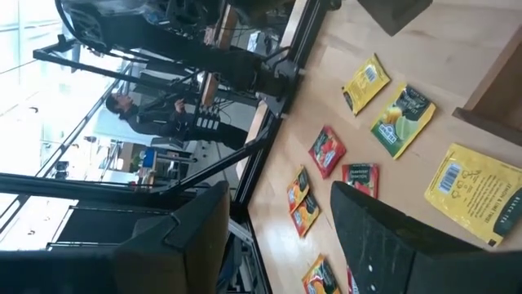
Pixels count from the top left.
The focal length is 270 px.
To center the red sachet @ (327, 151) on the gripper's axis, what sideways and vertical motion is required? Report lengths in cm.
Shift 10.3 cm to the right and 11.1 cm down.

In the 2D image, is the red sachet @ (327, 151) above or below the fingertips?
In the 2D image, the red sachet @ (327, 151) is above the fingertips.

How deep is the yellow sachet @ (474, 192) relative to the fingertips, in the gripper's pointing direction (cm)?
It's 10.9 cm.

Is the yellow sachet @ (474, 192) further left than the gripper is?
no

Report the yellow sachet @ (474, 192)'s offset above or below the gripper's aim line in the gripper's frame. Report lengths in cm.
You'd move 6.5 cm down.

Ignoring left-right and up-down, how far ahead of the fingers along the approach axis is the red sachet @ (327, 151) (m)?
It's 0.320 m.

